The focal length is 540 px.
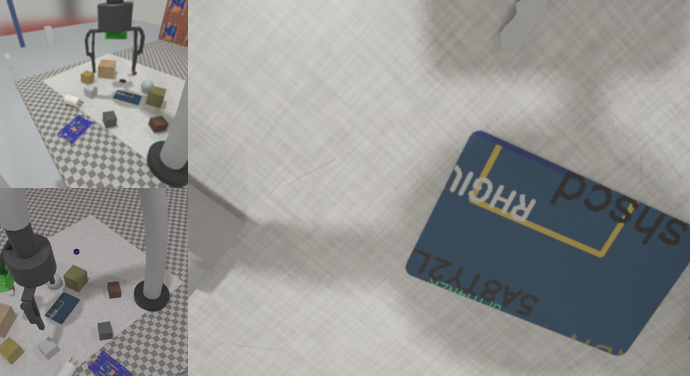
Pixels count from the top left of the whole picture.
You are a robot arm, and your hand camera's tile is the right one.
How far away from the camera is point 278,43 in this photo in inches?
6.05

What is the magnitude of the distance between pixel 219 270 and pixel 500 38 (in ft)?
0.379

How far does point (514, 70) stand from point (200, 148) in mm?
97

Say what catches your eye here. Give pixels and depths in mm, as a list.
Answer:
- card (551, 246): 178 mm

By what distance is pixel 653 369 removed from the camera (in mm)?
198

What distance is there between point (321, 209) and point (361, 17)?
0.060m

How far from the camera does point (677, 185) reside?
17.3cm

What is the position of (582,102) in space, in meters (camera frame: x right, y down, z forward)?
(0.043, -0.025, 0.163)

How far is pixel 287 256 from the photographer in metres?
0.177

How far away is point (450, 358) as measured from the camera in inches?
7.60

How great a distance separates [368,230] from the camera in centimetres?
17.5

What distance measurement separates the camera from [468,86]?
0.524 feet

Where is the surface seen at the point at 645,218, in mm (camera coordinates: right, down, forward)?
(66, 10, 176)

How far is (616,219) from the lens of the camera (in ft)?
0.575
